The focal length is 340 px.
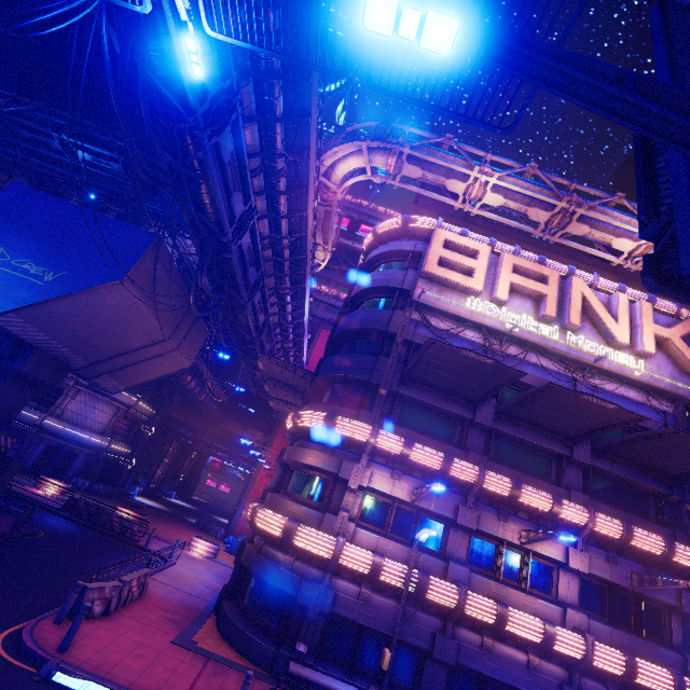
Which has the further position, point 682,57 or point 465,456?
point 465,456

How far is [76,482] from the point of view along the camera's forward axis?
31.2 m

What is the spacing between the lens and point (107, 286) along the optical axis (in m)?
14.5

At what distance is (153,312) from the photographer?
17.5 meters

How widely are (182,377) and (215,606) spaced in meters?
17.0

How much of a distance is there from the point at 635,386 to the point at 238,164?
74.6ft

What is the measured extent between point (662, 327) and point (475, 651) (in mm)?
18477

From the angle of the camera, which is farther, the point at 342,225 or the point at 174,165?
the point at 342,225

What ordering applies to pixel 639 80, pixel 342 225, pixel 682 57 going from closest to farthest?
pixel 639 80 < pixel 682 57 < pixel 342 225

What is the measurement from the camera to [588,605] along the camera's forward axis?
14.9 m

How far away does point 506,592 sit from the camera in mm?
14078

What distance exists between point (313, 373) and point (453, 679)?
1535 centimetres

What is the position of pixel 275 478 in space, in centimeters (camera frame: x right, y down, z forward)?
(-369, 707, 1831)

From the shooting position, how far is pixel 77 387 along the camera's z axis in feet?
105

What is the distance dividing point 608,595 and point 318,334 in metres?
35.1

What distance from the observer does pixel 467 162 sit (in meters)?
19.1

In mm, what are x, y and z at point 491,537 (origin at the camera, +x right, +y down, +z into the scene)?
(6441, 8485, 15211)

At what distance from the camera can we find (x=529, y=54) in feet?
8.04

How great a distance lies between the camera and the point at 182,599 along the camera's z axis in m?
15.6

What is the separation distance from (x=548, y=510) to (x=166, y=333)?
68.3ft

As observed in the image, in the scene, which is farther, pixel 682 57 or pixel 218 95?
pixel 218 95

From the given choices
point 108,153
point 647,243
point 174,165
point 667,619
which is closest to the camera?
point 174,165

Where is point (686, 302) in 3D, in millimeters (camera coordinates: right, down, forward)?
(3947, -493, 3990)
